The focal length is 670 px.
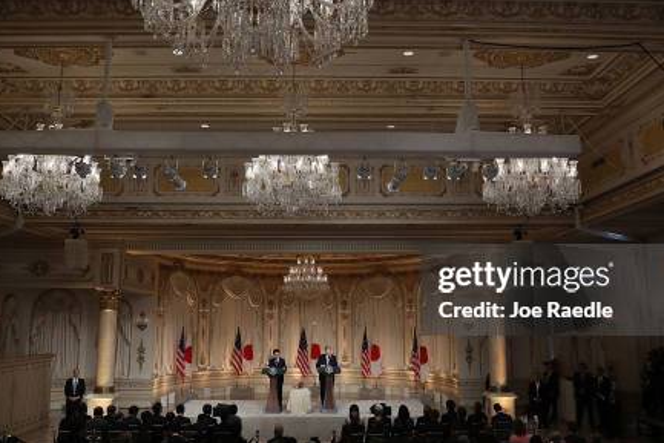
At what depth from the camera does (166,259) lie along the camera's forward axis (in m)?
20.6

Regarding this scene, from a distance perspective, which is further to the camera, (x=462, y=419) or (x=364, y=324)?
(x=364, y=324)

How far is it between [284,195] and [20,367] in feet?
27.6

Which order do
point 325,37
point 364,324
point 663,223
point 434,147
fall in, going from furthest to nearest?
point 364,324
point 663,223
point 434,147
point 325,37

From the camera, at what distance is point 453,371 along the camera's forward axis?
20584 millimetres

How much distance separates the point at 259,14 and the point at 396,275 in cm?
1872

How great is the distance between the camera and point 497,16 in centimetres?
719

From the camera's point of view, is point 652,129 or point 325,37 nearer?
point 325,37

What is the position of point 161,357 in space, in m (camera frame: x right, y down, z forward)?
(-5.02, 4.01, 20.01)

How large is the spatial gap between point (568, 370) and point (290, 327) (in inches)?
359

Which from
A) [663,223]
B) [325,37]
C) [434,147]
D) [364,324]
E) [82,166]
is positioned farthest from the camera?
[364,324]

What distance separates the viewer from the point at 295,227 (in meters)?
14.7

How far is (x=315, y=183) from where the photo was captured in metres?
11.1

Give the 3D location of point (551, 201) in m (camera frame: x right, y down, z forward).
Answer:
(3.69, -0.34, 11.24)

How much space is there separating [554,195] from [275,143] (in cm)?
647

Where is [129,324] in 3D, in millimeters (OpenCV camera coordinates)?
(-5790, 2927, 19361)

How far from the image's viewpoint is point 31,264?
16.4m

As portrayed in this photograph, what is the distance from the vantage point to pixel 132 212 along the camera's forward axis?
14.1 m

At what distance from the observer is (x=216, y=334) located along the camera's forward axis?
22.5 meters

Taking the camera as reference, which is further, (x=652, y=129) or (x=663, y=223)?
(x=663, y=223)

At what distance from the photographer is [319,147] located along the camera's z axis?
663 cm

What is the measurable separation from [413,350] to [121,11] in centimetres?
1593

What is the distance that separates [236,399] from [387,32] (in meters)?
16.1
